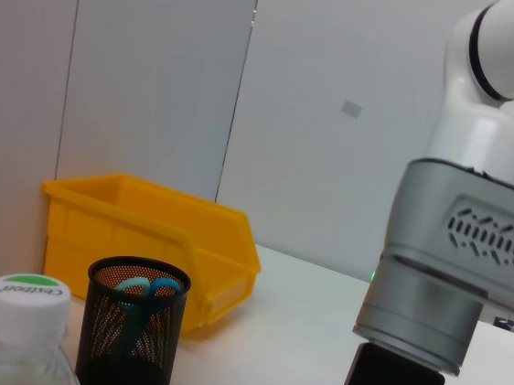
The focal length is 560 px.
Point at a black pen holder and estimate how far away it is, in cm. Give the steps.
Pixel: (127, 351)
Opposite edges: (81, 329), (177, 342)
Size in the image = sqrt((177 - 81)^2 + (342 - 329)^2) = 97 px
True size ≈ 7.6 cm
Distance = focal length * true size / size in the image = 560 * 7.6 / 97 = 43.9 cm
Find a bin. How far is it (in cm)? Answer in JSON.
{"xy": [148, 238], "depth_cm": 55.9}
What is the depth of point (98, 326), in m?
0.431
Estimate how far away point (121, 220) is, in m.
0.567
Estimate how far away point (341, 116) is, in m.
0.891
